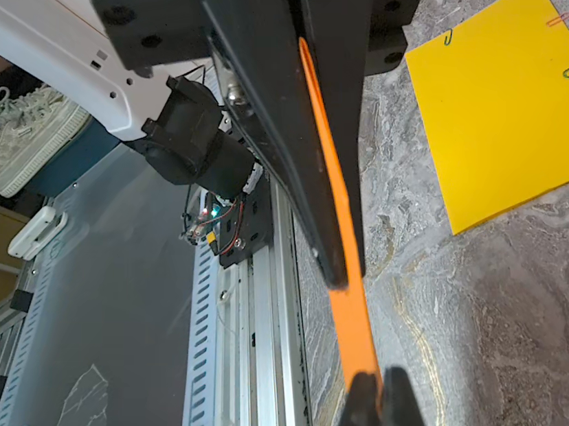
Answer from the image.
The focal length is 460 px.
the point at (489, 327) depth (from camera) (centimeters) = 31.2
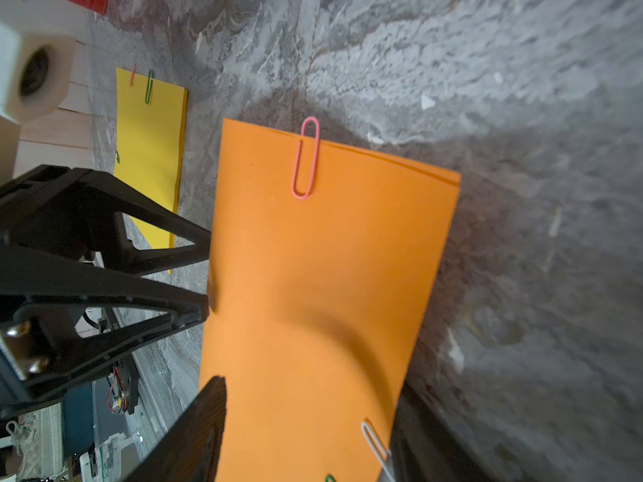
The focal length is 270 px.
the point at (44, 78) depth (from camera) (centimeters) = 10.0
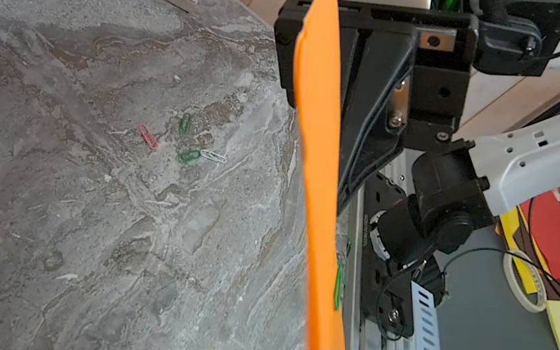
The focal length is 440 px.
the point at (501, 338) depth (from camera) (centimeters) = 57.6
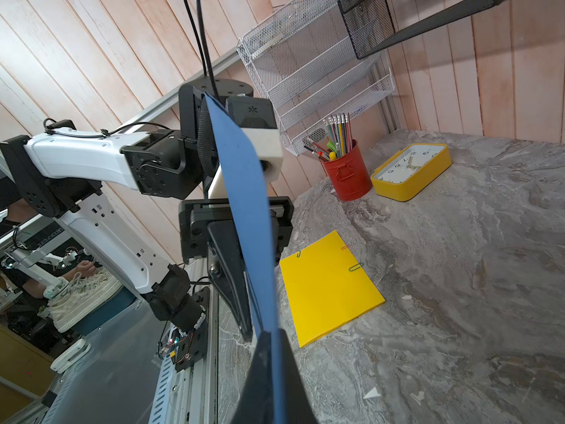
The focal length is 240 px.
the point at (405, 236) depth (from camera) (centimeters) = 44.3
